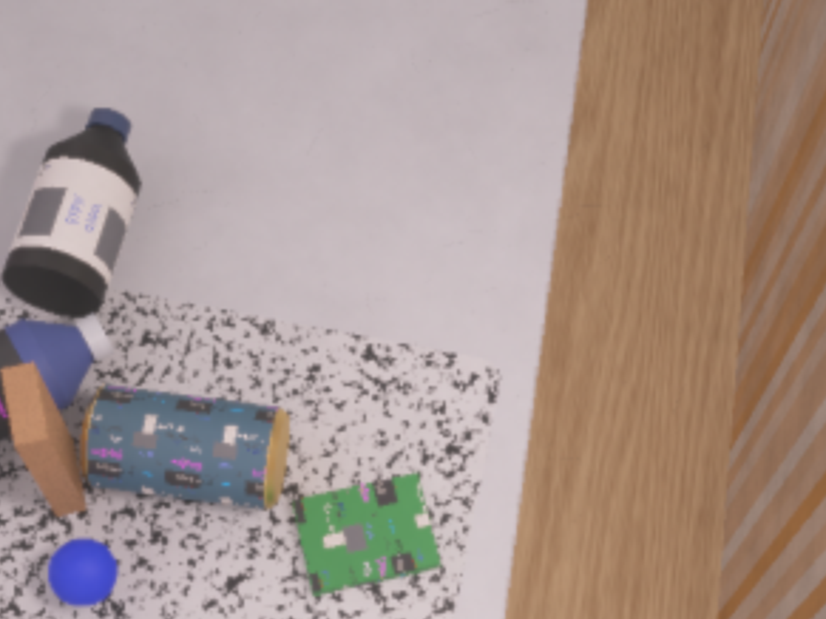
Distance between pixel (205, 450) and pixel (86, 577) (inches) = 4.2
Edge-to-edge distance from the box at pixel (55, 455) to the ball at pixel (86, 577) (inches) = 1.1
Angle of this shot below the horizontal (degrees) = 62
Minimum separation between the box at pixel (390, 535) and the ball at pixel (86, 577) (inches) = 4.5
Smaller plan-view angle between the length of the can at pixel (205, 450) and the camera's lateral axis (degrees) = 8
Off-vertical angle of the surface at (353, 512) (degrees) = 90
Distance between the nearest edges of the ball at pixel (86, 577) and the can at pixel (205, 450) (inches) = 1.3
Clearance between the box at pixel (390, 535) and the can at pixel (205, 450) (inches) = 0.3
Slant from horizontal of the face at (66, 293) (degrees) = 90
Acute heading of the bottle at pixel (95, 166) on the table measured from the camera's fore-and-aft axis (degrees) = 10
